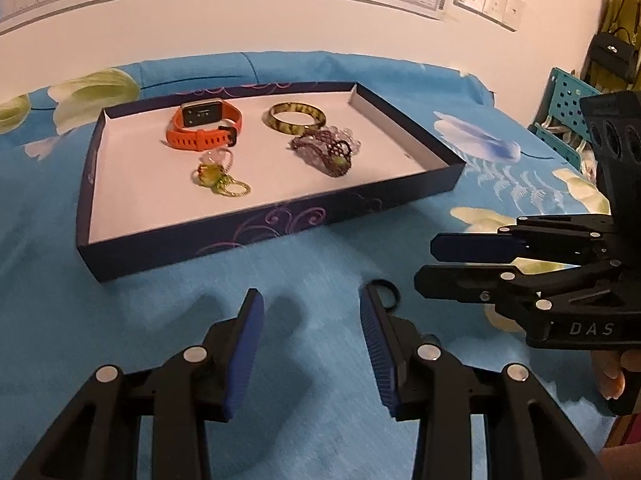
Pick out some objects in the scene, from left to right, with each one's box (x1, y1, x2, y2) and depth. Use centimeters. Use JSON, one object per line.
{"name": "shallow rectangular box", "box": [76, 82, 465, 282], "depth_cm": 19.1}
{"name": "orange smartwatch", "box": [166, 98, 242, 152], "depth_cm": 23.6}
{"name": "green patterned bangle", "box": [264, 102, 326, 136], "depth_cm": 29.3}

